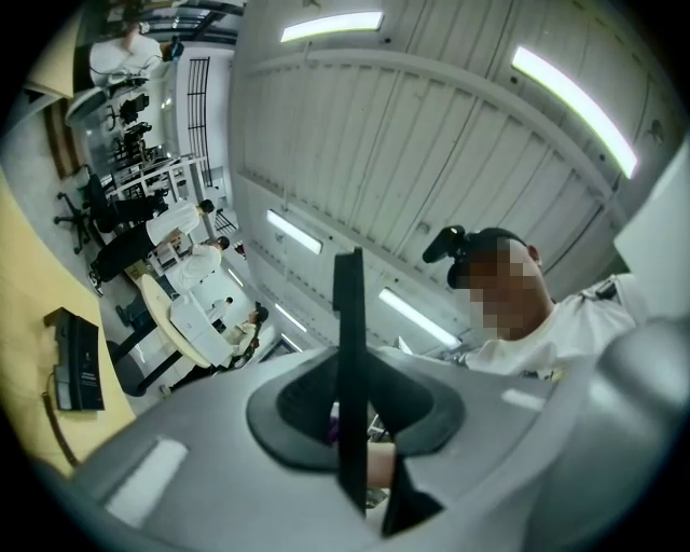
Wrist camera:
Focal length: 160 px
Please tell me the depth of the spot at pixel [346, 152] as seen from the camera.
approximately 154.3 centimetres

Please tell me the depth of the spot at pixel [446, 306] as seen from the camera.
approximately 172.9 centimetres

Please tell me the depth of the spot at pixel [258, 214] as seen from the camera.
approximately 309.9 centimetres

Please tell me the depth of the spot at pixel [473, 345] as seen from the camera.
approximately 188.6 centimetres

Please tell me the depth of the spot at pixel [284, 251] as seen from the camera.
approximately 280.4 centimetres

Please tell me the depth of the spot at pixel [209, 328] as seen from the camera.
approximately 108.2 centimetres

